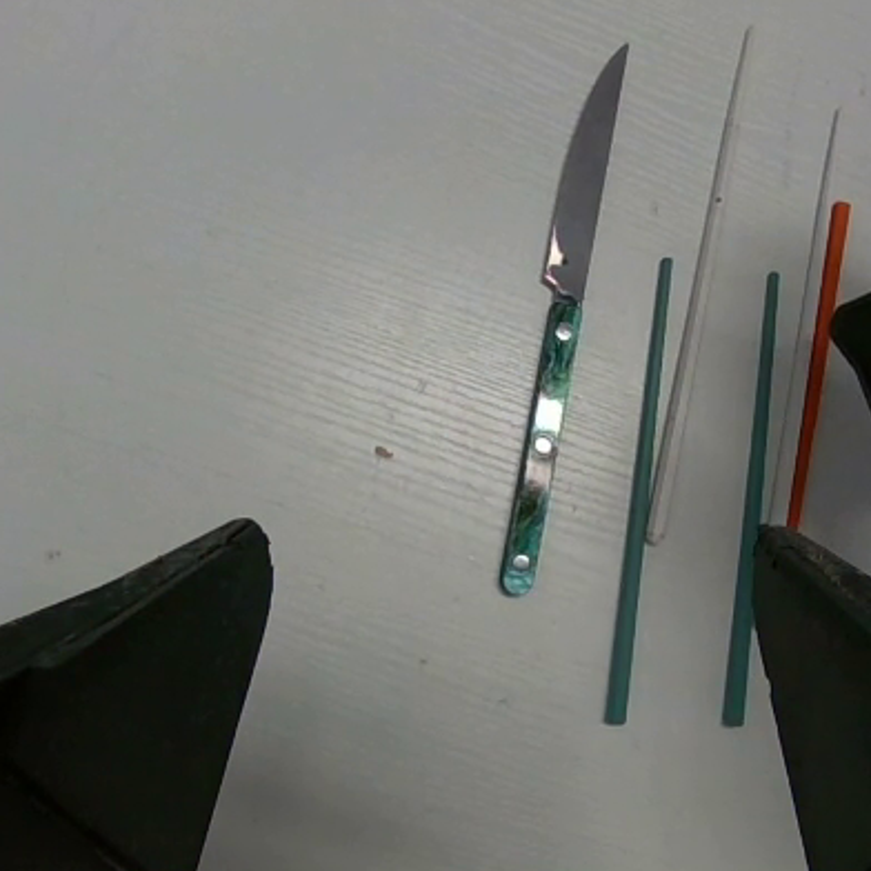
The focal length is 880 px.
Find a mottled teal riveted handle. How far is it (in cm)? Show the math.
Pixel: (563, 321)
Edge pixels: (514, 595), (568, 300)
Span in pixels = sqrt((568 - 514)**2 + (595 - 300)**2) = 300 px
Physical span ~ 11.8 cm
Depth = focal length * physical span / span in pixels = 880 * 11.8 / 300 = 34.6 cm
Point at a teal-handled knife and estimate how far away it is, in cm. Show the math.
Pixel: (587, 158)
Edge pixels: (510, 594), (598, 77)
Span in pixels = sqrt((598 - 510)**2 + (594 - 77)**2) = 524 px
Physical span ~ 21.8 cm
Depth = focal length * physical span / span in pixels = 880 * 21.8 / 524 = 36.6 cm
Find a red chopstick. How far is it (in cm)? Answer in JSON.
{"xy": [838, 225], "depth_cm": 38.2}
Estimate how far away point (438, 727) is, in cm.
32.3
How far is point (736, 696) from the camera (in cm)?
34.5
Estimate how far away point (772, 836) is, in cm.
34.3
